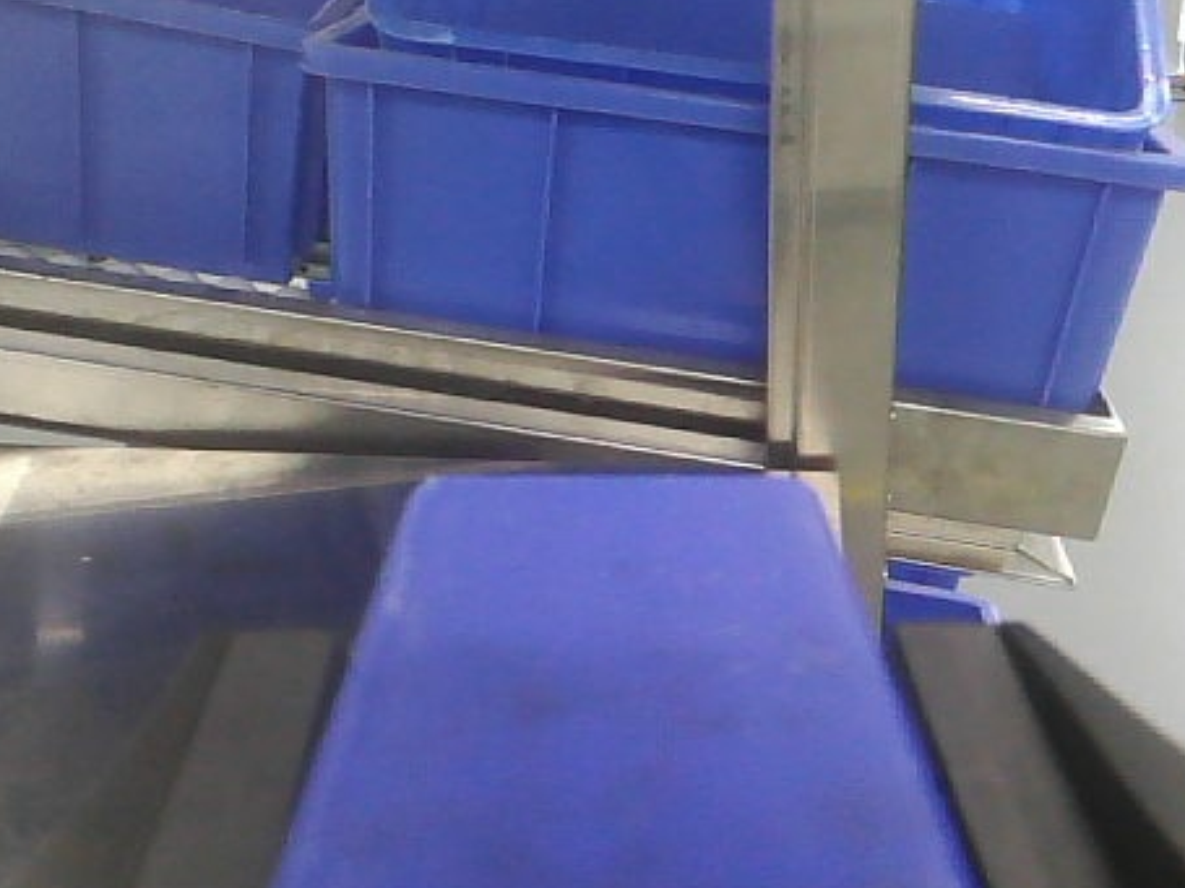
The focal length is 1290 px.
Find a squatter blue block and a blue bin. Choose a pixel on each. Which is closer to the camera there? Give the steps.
Squatter blue block: at (623, 790), depth ≈ 8.5 cm
Blue bin: at (32, 61), depth ≈ 73.5 cm
Comparison: 8.5 < 73.5
Closer to the camera: squatter blue block
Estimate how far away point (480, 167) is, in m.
0.691
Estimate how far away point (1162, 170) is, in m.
0.649
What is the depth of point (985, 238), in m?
0.677
